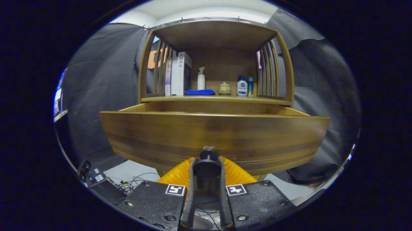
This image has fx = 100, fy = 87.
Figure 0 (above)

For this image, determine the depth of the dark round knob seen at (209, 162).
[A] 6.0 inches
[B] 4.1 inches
B
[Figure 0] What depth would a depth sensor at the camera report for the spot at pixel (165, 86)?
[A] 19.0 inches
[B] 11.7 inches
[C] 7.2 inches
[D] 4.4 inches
A
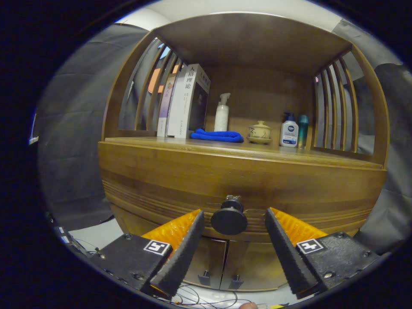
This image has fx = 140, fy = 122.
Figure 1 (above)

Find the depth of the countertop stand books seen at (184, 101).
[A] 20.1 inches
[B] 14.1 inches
B
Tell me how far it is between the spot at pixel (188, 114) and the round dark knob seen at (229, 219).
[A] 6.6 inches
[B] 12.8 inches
B
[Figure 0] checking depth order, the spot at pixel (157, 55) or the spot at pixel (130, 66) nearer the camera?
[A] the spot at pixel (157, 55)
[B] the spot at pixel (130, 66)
A
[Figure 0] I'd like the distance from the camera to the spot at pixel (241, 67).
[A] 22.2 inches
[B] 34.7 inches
A
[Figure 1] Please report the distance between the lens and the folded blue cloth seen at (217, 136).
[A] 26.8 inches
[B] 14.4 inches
B
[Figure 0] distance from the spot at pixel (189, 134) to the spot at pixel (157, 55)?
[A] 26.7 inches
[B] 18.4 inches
B
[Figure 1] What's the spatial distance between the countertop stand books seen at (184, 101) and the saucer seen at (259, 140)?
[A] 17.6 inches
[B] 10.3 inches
B
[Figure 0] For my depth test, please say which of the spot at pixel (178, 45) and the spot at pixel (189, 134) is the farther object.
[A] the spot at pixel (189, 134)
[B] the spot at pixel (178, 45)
B
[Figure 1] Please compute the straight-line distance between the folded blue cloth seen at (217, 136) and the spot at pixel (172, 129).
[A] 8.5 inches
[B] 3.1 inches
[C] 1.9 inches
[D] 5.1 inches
D
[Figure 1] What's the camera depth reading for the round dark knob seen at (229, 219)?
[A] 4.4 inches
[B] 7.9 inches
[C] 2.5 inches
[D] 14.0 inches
A
